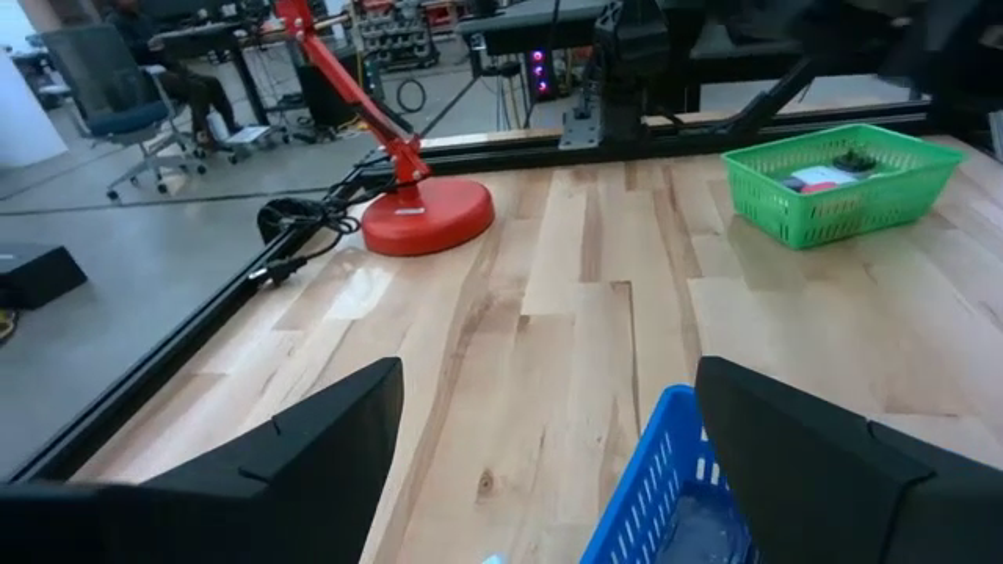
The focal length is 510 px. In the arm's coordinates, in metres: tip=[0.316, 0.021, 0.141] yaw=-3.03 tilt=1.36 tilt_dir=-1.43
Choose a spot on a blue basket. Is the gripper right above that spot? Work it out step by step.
Blue basket: pixel (674, 470)
Going straight down, the gripper lands: below the image
Gap right in the image ≈ 0.051 m
Gap up in the image ≈ 0.076 m
Image right, in the arm's axes = (cos(yaw), sin(yaw)) = (cos(-3.03), sin(-3.03)) = (-0.994, -0.111)
Image up, in the arm's axes = (-sin(yaw), cos(yaw)) = (0.111, -0.994)
Move = gap right × image right + gap up × image up = 0.051 × (-0.994, -0.111) + 0.076 × (0.111, -0.994) = (-0.042, -0.081) m
New position = tip + move = (0.316, 0.021) + (-0.042, -0.081) = (0.274, -0.060) m
Distance to move = √((-0.042)² + (-0.081)²) = 0.091 m
Lined up (within 0.02 m)? 0.091 ≥ 0.02, so no
